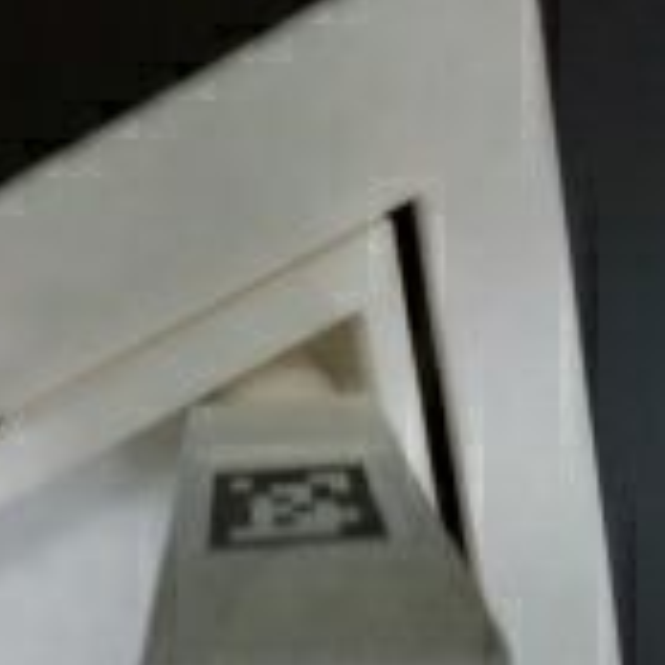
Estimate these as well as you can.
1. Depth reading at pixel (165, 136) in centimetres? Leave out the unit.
11.7
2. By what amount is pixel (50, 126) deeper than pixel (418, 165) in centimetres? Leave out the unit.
2.4
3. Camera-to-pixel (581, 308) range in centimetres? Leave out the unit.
15.1
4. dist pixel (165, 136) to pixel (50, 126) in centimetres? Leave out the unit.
3.9
